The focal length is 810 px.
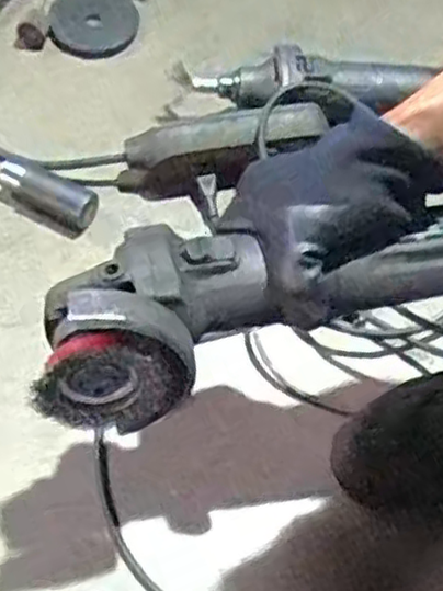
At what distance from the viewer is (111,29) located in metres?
0.86

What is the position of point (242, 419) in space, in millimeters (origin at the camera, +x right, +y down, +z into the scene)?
(17, 102, 653)

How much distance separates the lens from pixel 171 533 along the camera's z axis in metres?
0.61

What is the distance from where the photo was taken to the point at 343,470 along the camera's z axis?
0.64 meters

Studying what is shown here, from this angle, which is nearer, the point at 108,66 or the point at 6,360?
the point at 6,360

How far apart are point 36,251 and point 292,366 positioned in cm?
25.4

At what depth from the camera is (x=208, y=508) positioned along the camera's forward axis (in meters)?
0.62

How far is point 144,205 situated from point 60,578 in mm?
342

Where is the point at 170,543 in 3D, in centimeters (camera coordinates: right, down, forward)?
(-3.9, 19.1, 60.4)

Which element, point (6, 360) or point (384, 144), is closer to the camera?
point (384, 144)

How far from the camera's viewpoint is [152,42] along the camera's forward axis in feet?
2.84

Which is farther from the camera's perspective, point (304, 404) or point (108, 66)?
point (108, 66)

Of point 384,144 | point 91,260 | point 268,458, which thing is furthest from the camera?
point 91,260

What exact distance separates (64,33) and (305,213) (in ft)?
1.65

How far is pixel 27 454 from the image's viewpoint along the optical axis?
631 millimetres

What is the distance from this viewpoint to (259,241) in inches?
18.73

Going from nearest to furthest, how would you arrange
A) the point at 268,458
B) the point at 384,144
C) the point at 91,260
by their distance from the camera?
the point at 384,144, the point at 268,458, the point at 91,260

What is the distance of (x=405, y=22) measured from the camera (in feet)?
3.12

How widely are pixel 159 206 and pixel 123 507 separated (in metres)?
0.29

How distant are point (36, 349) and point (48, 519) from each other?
5.93 inches

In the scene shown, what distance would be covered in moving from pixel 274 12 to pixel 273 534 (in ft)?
1.89

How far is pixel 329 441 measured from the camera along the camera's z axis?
64.7 centimetres

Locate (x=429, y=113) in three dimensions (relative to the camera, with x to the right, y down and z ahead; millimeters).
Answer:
(110, -95, 443)
